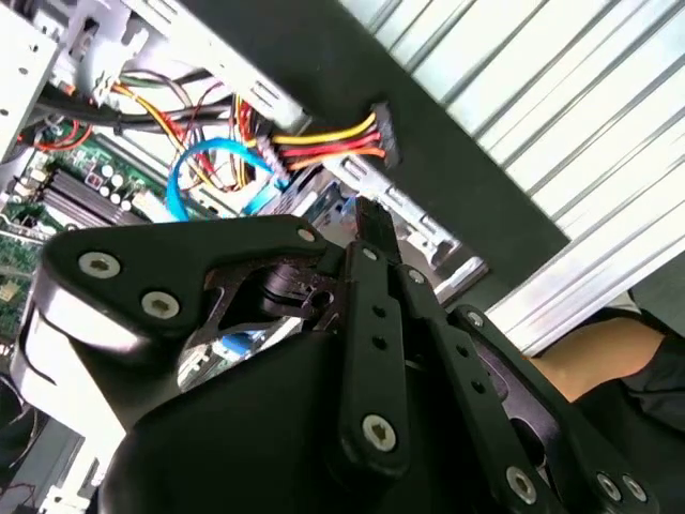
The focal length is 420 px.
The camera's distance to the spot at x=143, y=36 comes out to 244 mm.
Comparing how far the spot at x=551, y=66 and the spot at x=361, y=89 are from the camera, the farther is the spot at x=551, y=66.
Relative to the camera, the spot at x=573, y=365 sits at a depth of 496 mm.
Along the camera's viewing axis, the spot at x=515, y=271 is 207 mm out.
